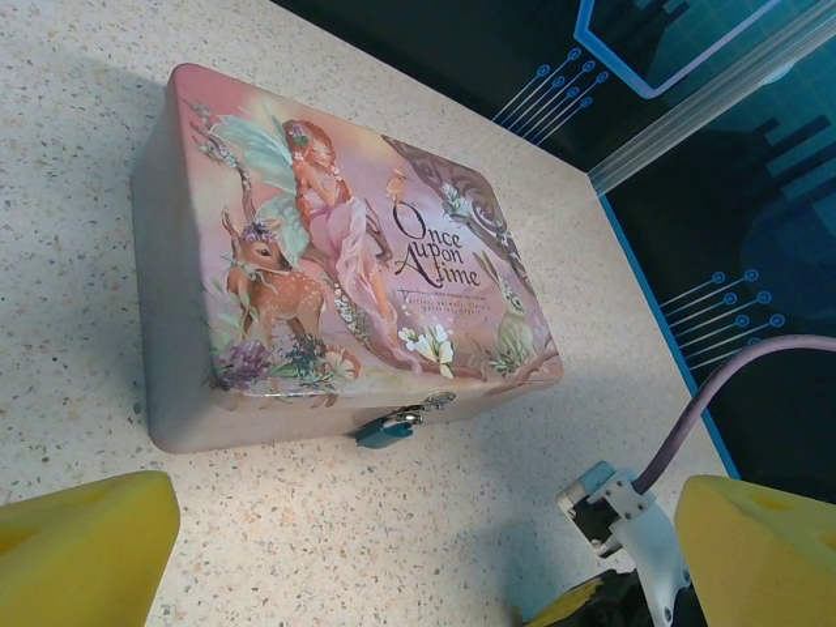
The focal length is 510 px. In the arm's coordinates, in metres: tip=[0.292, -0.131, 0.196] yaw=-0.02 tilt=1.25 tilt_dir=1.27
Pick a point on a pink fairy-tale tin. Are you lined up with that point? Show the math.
Pink fairy-tale tin: at (327, 248)
Spot straight below the gripper: (131, 611)
Gap right in the image: about 0.016 m
Gap up in the image: about 0.150 m
Image right, in the arm's axes = (cos(yaw), sin(yaw)) = (cos(-0.02), sin(-0.02)) = (1.000, -0.020)
Image up, in the arm's axes = (-sin(yaw), cos(yaw)) = (0.020, 1.000)
Move = gap right * image right + gap up * image up = 0.016 * (1.000, -0.020) + 0.150 * (0.020, 1.000) = (0.019, 0.150) m
Goal = tip + move = (0.292, -0.131) + (0.019, 0.150) = (0.311, 0.019) m
Distance to move = sqrt(0.019^2 + 0.150^2) = 0.151 m
Lined up (within 0.02 m)? 0.151 >= 0.02, so no
